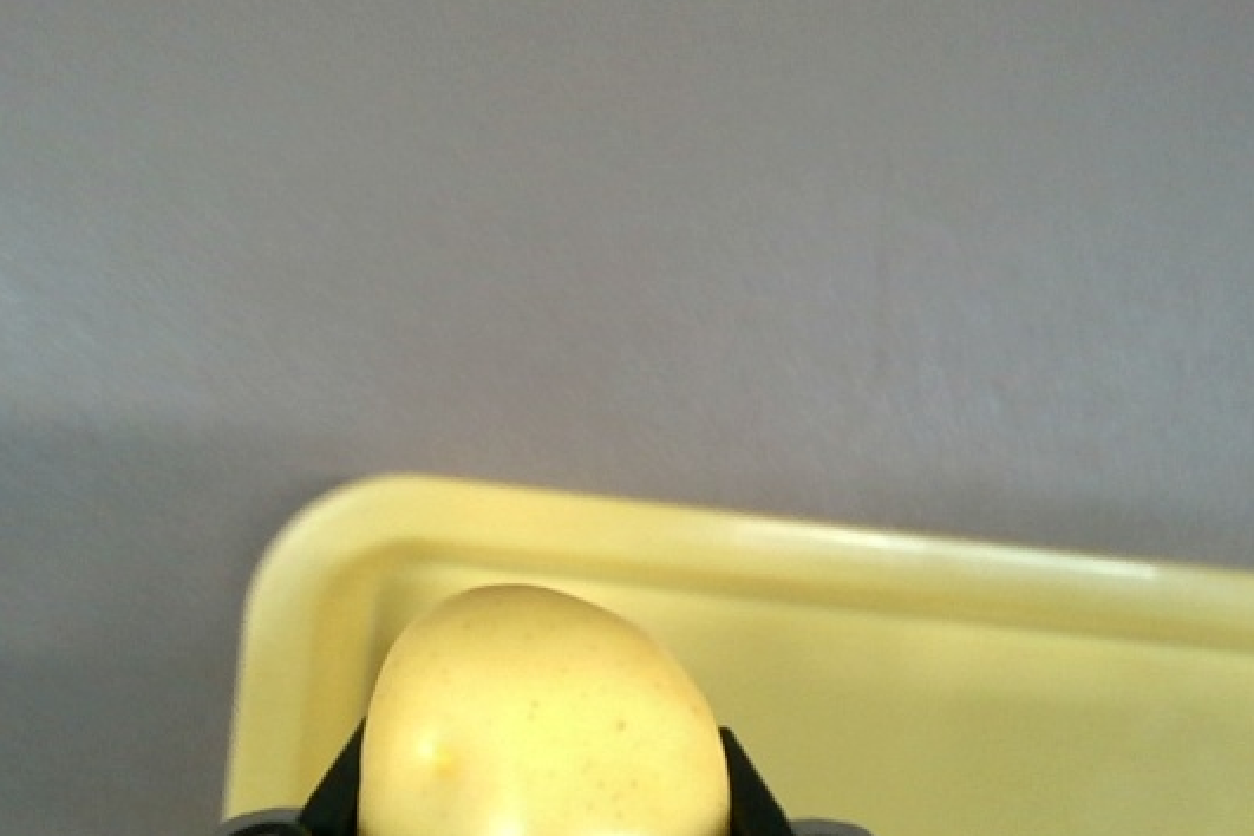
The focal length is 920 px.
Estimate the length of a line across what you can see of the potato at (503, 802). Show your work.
True size ≈ 4.9 cm
Edges: (360, 799), (726, 809)
Size in the image = √((726 - 360)² + (809 - 799)²) = 366 px
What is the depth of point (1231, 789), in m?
0.25
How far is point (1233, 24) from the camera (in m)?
0.25
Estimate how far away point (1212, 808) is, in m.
0.25
